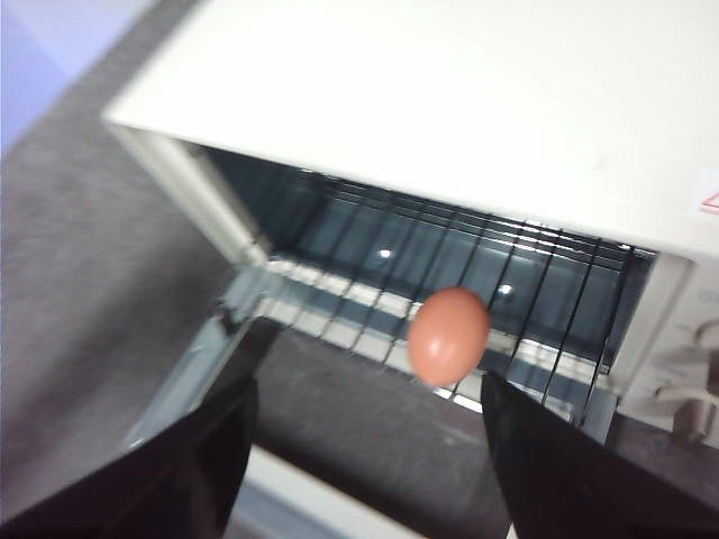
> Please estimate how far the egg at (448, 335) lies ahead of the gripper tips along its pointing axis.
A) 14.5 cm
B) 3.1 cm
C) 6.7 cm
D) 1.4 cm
A
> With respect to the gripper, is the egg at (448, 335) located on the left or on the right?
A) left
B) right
B
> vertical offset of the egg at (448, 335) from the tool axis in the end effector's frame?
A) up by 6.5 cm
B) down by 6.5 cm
B
